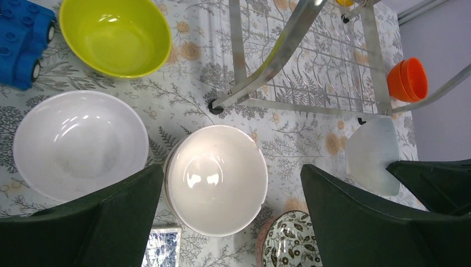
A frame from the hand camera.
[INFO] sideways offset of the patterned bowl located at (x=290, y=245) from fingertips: Right by 3.4 in
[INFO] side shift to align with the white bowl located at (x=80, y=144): Left by 6.6 in
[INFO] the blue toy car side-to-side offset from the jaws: Left by 8.4 in
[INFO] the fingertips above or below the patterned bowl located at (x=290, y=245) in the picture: Above
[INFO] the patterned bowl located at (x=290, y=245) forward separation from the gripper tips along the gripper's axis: 1.1 in
